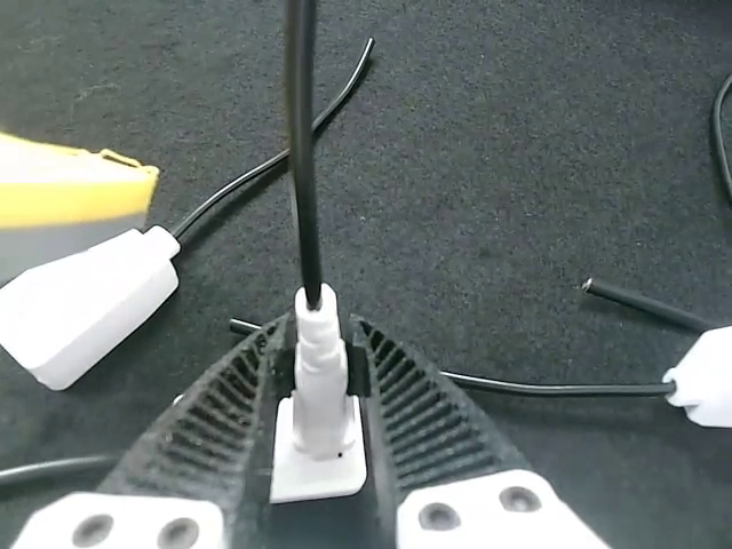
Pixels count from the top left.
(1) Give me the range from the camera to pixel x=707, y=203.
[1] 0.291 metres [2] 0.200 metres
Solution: 2
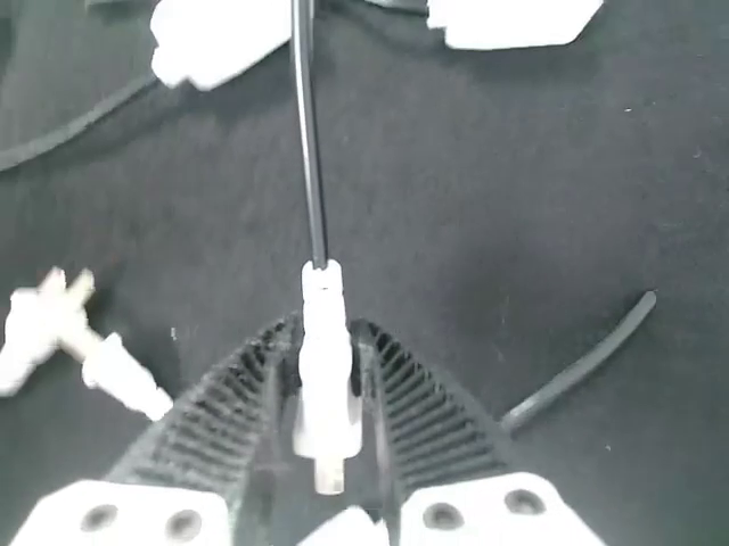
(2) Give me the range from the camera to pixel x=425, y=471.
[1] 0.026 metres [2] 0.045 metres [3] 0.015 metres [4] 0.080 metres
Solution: 4
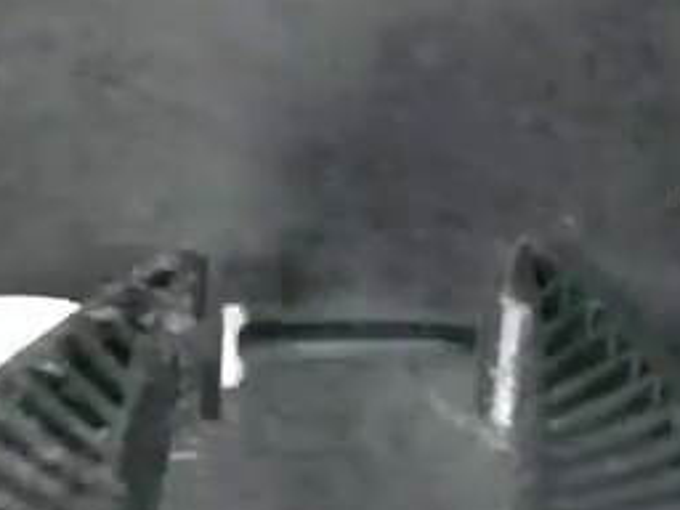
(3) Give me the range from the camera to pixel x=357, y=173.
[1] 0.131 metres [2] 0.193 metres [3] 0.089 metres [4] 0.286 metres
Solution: 1
